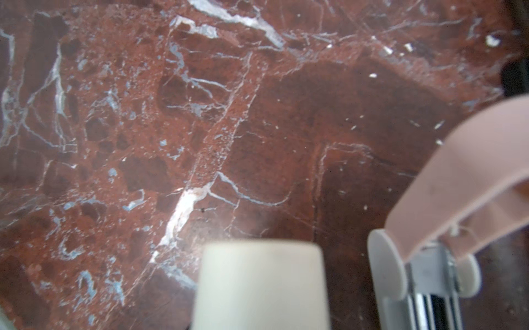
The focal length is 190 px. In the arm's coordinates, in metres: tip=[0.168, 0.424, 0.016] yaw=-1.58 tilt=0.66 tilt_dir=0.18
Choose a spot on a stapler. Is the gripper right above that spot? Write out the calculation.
Stapler: pixel (463, 176)
Going straight down, the gripper lands at: (257, 267)
Error right in the picture ≈ 0.056 m
Error up in the picture ≈ 0.038 m
Picture right, in the arm's axes = (cos(yaw), sin(yaw)) = (cos(-1.58), sin(-1.58)) = (-0.009, -1.000)
Picture up, in the arm's axes = (-sin(yaw), cos(yaw)) = (1.000, -0.009)
Move = error right × picture right + error up × picture up = 0.056 × (-0.009, -1.000) + 0.038 × (1.000, -0.009) = (0.037, -0.056) m
New position = tip + move = (0.168, 0.424) + (0.037, -0.056) = (0.205, 0.368) m
Distance to move = √(0.037² + (-0.056)²) = 0.067 m
Lined up (within 0.02 m)? 0.067 ≥ 0.02, so no
